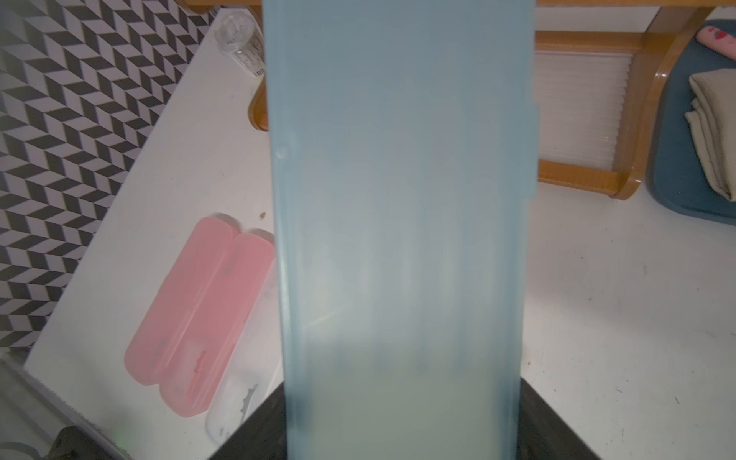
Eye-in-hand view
1. Tell me: the spot at pixel (429, 59) or the spot at pixel (112, 306), which is nearer the camera?
spot at pixel (429, 59)
2. Tell me: the spot at pixel (143, 55) or the spot at pixel (416, 192), which is nearer the camera?
spot at pixel (416, 192)
3. Tell me: the spot at pixel (235, 51) or the spot at pixel (646, 349), which is nearer the camera?
spot at pixel (646, 349)
4. Checking: how far is the spot at pixel (642, 81) from my camera right now? I need it in metres.
0.246
5. How far does the spot at pixel (112, 306) sit from the spot at pixel (429, 59)? I need it in metres.
0.553
